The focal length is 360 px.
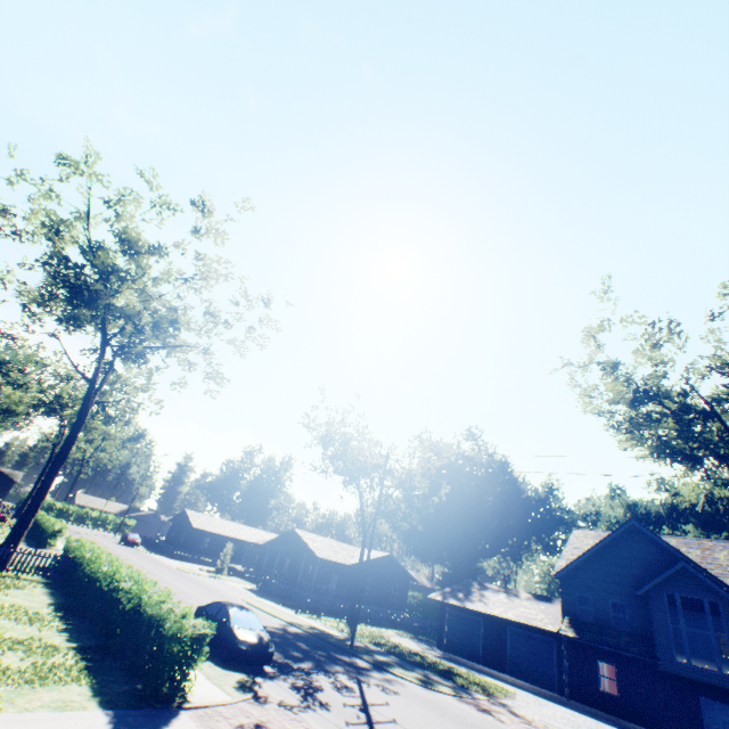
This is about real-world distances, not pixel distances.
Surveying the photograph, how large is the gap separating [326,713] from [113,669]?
6.62m

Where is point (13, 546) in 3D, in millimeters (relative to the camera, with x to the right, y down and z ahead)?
(-18694, 9665, 19391)

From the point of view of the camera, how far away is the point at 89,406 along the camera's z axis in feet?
75.6

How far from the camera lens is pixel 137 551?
47438 mm

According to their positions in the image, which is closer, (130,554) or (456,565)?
(130,554)

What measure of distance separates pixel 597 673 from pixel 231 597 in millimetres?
26456

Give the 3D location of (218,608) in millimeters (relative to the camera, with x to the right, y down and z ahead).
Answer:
(-6375, 10641, 15875)

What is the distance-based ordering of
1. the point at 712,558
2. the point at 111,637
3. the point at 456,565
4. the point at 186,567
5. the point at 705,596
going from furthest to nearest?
the point at 456,565
the point at 186,567
the point at 712,558
the point at 705,596
the point at 111,637

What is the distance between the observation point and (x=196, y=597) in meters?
25.9

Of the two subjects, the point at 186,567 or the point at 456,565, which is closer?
the point at 186,567

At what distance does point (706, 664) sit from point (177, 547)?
62.8 m

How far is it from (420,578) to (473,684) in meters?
63.8

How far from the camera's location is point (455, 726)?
13.3 metres

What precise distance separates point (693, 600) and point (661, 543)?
10.00 m

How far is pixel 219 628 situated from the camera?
48.6 feet

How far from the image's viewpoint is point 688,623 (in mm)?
28156

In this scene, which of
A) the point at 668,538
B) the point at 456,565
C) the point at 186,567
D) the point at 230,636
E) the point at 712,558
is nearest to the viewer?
the point at 230,636

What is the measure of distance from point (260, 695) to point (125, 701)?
13.5 ft

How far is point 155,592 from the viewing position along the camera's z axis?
13.1m

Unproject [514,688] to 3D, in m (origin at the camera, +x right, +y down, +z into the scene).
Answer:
(9.16, 19.81, 22.28)

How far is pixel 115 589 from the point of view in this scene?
14.5 metres

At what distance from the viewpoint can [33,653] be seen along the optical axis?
10445 mm

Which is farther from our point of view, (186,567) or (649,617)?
(186,567)
